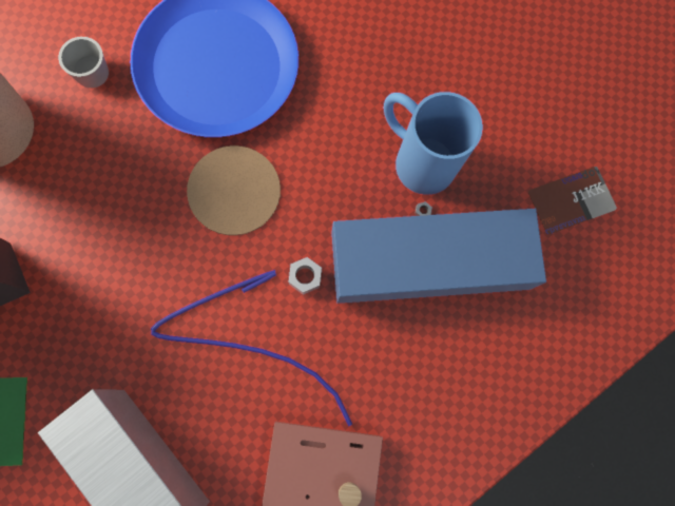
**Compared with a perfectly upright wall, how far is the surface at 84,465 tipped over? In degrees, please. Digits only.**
90

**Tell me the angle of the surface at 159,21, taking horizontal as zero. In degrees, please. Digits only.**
39

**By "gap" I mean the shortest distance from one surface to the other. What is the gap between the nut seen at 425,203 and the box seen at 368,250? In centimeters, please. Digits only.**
0.8

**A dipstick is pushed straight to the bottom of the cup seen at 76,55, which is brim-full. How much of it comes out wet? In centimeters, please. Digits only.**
2.9

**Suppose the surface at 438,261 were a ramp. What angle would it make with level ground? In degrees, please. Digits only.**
0

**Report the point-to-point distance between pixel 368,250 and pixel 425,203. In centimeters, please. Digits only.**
9.9

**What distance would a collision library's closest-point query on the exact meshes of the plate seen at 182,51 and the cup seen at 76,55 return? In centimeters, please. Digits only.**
2.6

